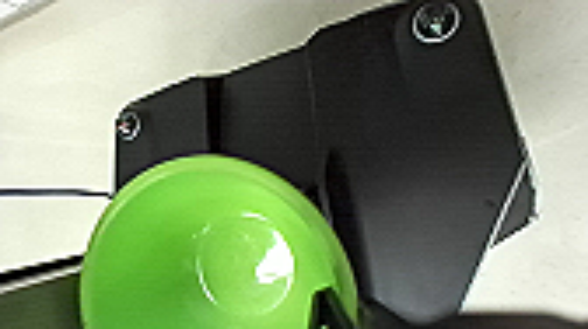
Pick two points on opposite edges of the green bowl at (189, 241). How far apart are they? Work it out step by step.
Actual size ~ 12.2 cm
Opposite edges: (92, 241), (334, 241)
Apparent size = 334 - 92 = 242 px
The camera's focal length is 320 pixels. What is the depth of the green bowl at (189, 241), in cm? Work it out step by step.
Depth = focal length * actual size / apparent size = 320 * 12.2 / 242 = 16.1 cm
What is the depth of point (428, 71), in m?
0.398
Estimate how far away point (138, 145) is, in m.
0.582
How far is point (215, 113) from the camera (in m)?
0.551
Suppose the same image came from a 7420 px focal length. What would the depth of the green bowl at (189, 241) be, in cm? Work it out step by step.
Depth = focal length * actual size / apparent size = 7420 * 12.2 / 242 = 374.1 cm
